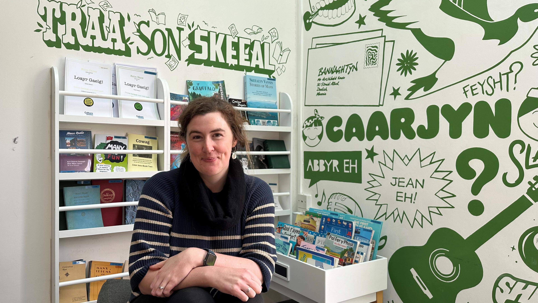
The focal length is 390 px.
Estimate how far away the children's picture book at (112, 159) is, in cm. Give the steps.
Opposite edges: (109, 135), (109, 172)
True size ≈ 20.6 cm
Apparent size = 172 - 135 = 37 px
Distance = focal length × true size / apparent size = 390 × 20.6 / 37 = 217.1 cm
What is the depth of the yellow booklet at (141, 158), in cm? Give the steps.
Opposite edges: (141, 134), (141, 171)
True size ≈ 21.0 cm
Apparent size = 171 - 134 = 37 px
Distance = focal length × true size / apparent size = 390 × 21.0 / 37 = 221.4 cm
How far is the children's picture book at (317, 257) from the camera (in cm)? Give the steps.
Opposite edges: (296, 252), (336, 265)
True size ≈ 23.3 cm
Apparent size = √((336 - 296)² + (265 - 252)²) = 42 px
Distance = focal length × true size / apparent size = 390 × 23.3 / 42 = 216.4 cm
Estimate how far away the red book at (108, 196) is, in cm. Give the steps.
Opposite edges: (107, 179), (107, 226)
True size ≈ 26.3 cm
Apparent size = 226 - 179 = 47 px
Distance = focal length × true size / apparent size = 390 × 26.3 / 47 = 218.2 cm
